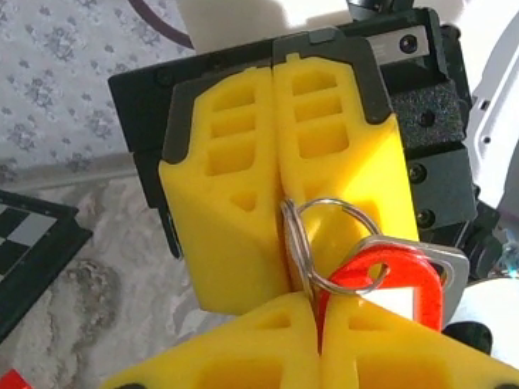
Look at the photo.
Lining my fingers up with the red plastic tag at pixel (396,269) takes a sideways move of 1.4 cm right.
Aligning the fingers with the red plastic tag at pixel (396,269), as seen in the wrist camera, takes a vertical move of 0.5 cm up.
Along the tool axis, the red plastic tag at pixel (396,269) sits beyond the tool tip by 1.0 cm.
